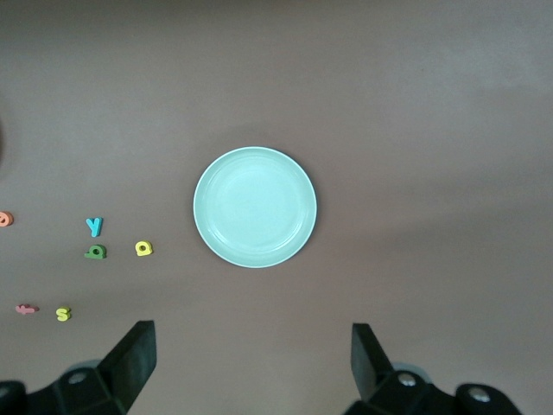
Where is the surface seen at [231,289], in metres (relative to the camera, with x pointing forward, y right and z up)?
(0.592, -0.084, -0.142)

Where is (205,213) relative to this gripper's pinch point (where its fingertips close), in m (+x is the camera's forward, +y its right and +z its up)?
(0.389, -0.111, 0.051)

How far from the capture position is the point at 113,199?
564 millimetres

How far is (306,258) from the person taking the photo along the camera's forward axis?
22.76 inches

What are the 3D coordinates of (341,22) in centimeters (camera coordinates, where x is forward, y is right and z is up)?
(50.6, 9.6, 28.5)

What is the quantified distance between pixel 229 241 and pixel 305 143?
207mm

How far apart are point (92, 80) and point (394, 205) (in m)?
0.530

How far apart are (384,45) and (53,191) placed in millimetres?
591

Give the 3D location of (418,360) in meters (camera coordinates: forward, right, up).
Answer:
(0.612, 0.258, -0.279)

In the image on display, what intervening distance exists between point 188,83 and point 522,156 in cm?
55.1

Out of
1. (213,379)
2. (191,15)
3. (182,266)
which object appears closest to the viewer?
(191,15)

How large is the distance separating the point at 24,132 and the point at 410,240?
2.195ft

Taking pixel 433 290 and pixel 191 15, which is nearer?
pixel 191 15

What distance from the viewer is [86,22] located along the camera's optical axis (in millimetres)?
511

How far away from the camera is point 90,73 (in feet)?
1.725

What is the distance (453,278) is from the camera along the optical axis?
581 mm

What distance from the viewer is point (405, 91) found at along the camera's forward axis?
1.719 feet

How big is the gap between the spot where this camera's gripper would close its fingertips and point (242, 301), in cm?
44.8

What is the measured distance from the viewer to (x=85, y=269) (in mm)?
589

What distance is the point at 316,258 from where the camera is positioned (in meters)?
0.578

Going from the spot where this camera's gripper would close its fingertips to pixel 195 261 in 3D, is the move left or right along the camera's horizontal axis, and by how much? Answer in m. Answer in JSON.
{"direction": "left", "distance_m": 0.134}

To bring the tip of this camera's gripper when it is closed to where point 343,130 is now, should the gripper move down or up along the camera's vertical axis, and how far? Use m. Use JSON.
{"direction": "up", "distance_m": 0.185}

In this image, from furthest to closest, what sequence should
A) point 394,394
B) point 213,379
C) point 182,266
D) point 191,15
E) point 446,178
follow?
point 213,379, point 182,266, point 446,178, point 191,15, point 394,394

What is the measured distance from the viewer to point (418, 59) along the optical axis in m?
0.514

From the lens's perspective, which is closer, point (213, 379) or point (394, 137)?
point (394, 137)

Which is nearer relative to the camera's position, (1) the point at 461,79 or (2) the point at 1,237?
(1) the point at 461,79

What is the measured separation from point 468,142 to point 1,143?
2.517 feet
